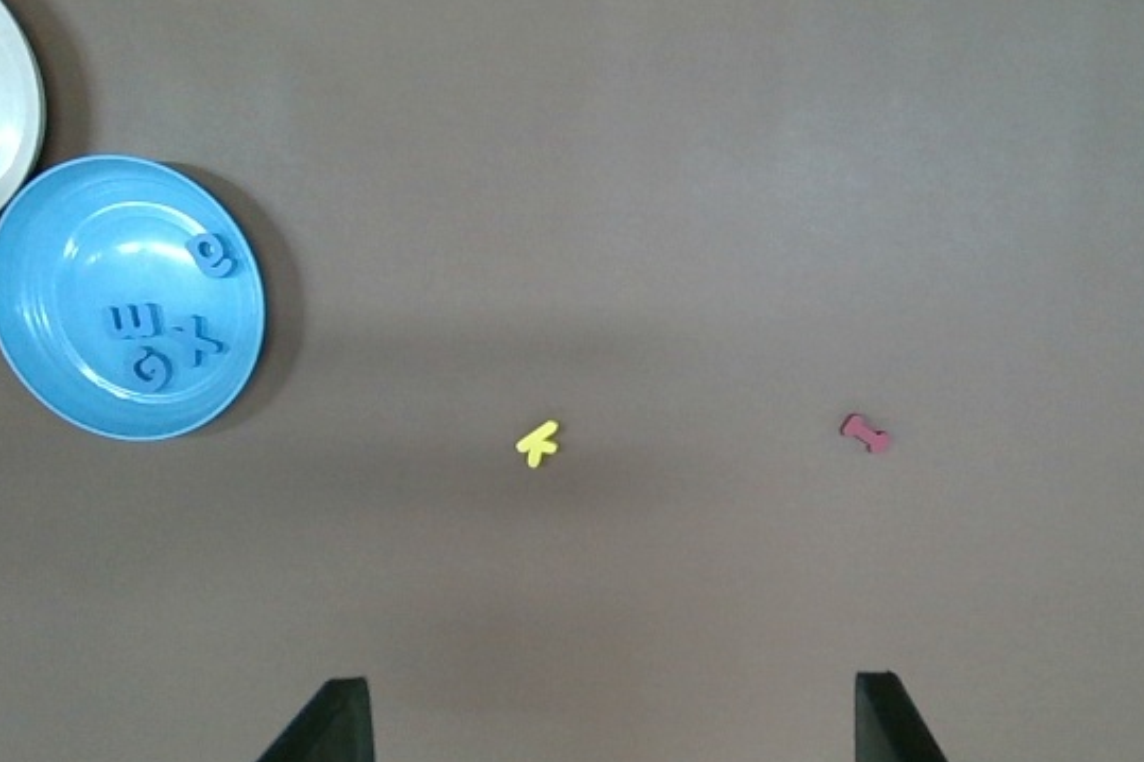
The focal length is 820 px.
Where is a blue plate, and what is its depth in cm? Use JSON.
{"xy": [128, 315], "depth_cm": 58.8}
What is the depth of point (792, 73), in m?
0.545
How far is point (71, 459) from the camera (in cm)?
61.4
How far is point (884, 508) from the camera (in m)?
0.593
